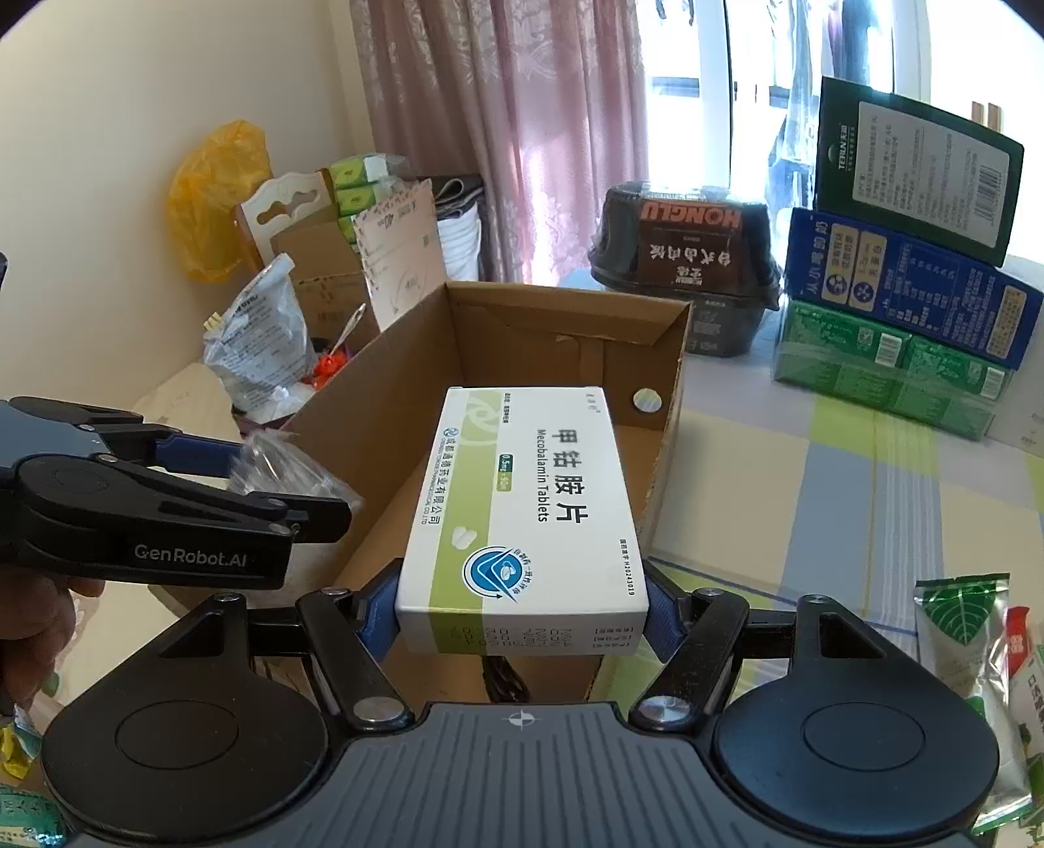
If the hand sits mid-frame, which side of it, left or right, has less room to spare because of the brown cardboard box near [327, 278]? left
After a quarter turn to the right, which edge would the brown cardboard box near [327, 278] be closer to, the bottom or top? top
